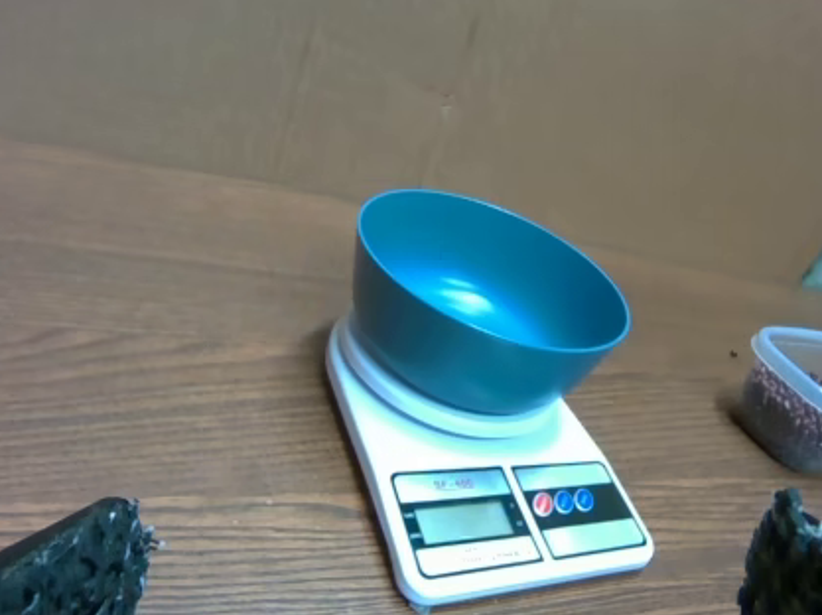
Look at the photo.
The blue bowl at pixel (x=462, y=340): how far in front of the fingers, along the direction the hand points?
Answer: Roughly 200 millimetres
side-to-side offset of the blue bowl from fingertips
Answer: 2 millimetres to the right
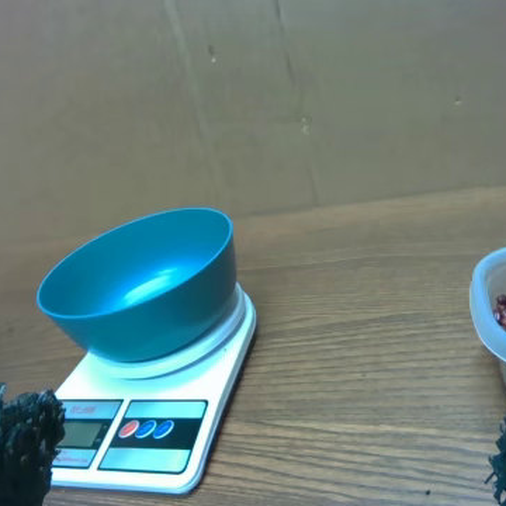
The blue bowl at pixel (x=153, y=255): how far in front of the fingers, along the direction the hand points?
Answer: Roughly 350 millimetres
side-to-side offset of the scale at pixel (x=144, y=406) from fingertips
Answer: 108 millimetres to the left
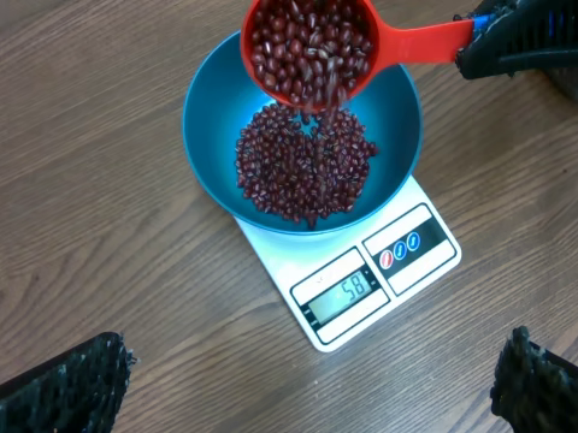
The white scale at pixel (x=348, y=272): how far in front of the fingers, along the direction the hand points?
Answer: Roughly 204 millimetres
side-to-side offset of the white scale from fingertips
Answer: 25 millimetres to the right
